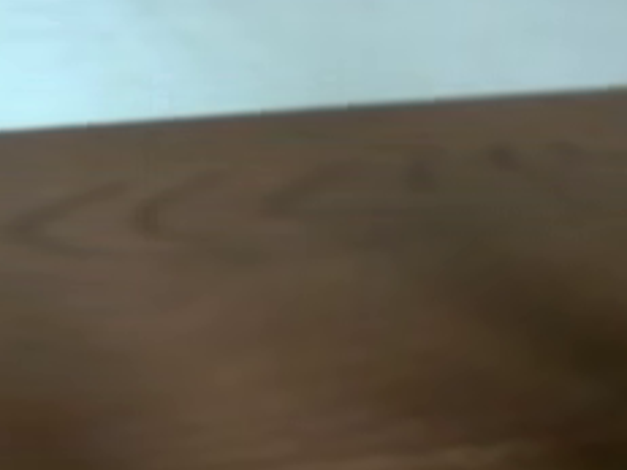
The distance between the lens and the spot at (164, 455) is 52.9 cm.
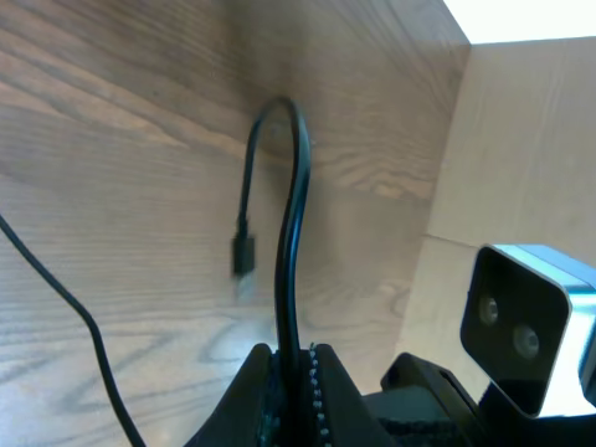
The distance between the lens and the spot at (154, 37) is 31.3 cm.
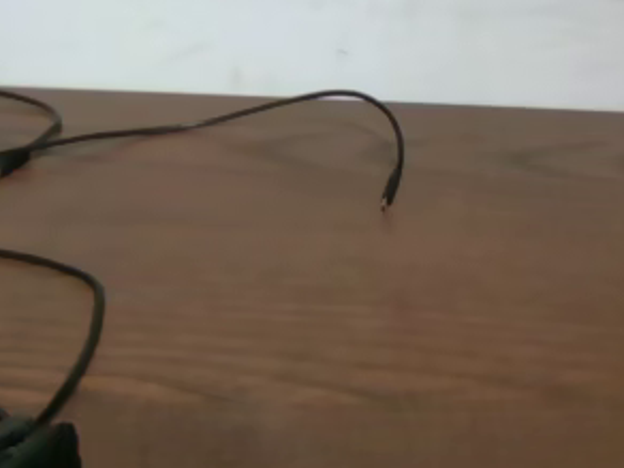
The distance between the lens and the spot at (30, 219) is 45.1 cm.
